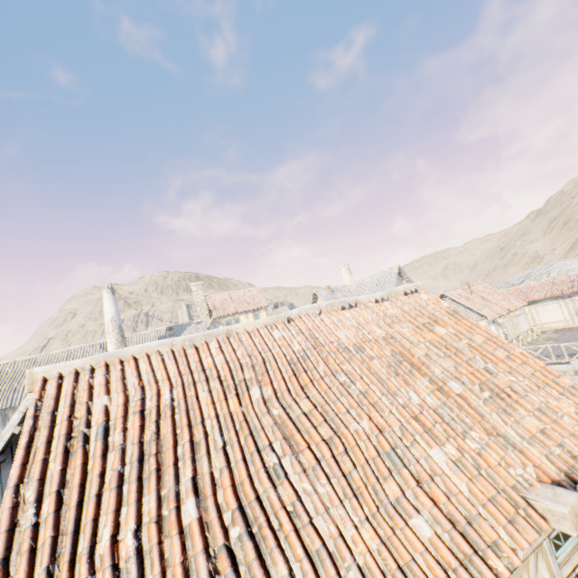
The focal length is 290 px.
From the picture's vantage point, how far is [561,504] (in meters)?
3.03

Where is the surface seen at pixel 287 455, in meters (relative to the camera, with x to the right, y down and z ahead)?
(-0.02, 1.98, 3.44)

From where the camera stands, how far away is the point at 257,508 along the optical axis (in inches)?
117

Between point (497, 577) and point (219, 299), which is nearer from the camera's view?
point (497, 577)

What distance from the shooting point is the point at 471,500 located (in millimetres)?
3236

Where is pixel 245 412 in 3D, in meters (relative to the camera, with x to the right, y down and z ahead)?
(-0.60, 1.68, 3.93)

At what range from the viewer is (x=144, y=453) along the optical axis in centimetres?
335

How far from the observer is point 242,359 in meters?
4.75

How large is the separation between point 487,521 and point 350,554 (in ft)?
5.11

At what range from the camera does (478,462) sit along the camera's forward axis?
11.7ft

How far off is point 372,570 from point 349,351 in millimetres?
2844

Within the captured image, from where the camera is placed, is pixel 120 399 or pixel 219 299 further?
pixel 219 299

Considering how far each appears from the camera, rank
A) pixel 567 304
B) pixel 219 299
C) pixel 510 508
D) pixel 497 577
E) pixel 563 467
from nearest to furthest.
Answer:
pixel 497 577, pixel 510 508, pixel 563 467, pixel 567 304, pixel 219 299

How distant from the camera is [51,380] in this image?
410cm

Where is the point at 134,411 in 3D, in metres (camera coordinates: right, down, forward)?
(-2.03, 1.60, 3.78)

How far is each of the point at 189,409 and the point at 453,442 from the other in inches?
139

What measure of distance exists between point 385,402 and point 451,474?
111 cm

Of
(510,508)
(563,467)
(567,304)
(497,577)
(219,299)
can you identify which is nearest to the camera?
(497,577)

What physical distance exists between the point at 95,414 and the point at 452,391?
507 centimetres

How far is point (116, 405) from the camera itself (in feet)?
12.6

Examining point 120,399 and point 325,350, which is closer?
point 120,399

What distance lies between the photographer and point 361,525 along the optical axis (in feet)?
9.60

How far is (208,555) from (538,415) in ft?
15.4
